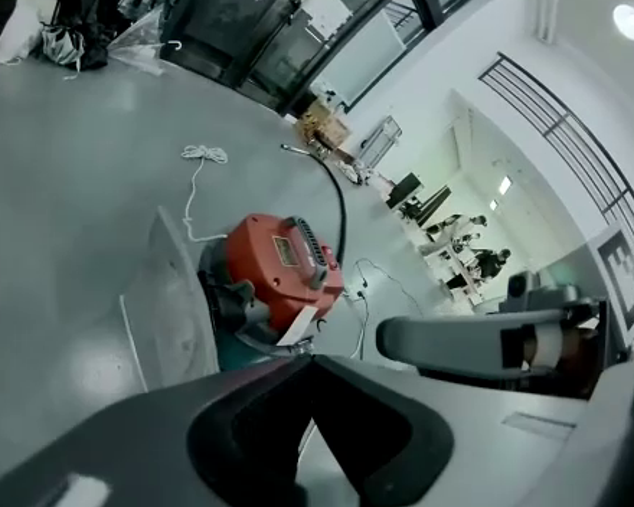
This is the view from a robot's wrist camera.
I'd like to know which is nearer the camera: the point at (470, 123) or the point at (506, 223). Between the point at (470, 123) and the point at (506, 223), the one more in the foreground is the point at (470, 123).
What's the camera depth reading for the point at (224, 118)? Seen from the camera, the point at (224, 118) lies at a depth of 1.50 m.
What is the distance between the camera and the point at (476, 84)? The point at (476, 84) is at a depth of 2.88 m.
